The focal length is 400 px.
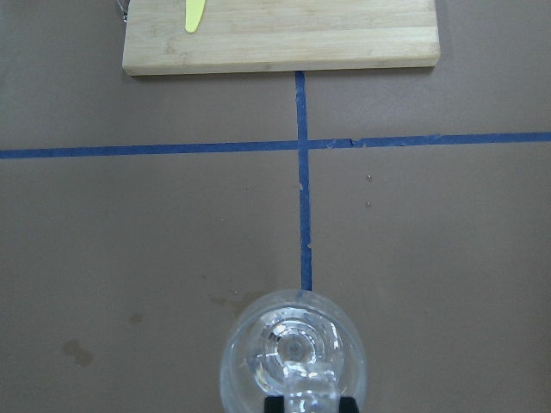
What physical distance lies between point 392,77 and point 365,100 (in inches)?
1.53

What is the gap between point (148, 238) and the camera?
39.1 cm

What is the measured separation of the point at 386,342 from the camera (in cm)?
35.8

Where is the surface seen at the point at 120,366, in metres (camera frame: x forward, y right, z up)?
(0.365, -0.143, -0.148)

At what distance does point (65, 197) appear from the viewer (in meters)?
0.41

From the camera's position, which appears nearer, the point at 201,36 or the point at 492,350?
the point at 492,350

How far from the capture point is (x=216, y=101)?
422 mm

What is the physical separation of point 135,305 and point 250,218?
0.449 feet

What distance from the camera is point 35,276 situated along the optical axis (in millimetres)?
389

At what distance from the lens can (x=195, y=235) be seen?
1.278 feet

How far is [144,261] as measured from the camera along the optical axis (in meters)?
0.39

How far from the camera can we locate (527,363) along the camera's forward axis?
347mm

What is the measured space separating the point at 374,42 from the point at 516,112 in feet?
0.53

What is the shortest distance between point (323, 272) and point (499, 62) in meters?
0.29

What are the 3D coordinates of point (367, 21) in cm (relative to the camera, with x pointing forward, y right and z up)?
(41.5, 9.4, 19.2)

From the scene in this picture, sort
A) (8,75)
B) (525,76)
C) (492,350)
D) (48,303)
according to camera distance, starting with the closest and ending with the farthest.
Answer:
(492,350) → (48,303) → (525,76) → (8,75)

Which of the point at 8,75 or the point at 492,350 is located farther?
the point at 8,75

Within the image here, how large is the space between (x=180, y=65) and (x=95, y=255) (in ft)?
0.69

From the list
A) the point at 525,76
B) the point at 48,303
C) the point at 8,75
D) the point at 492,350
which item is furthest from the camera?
the point at 8,75

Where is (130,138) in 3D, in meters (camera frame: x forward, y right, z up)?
(0.418, -0.153, 0.070)

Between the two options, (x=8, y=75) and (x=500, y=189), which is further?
(x=8, y=75)

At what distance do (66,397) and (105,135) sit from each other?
0.26 meters

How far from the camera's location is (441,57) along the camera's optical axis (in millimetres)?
420
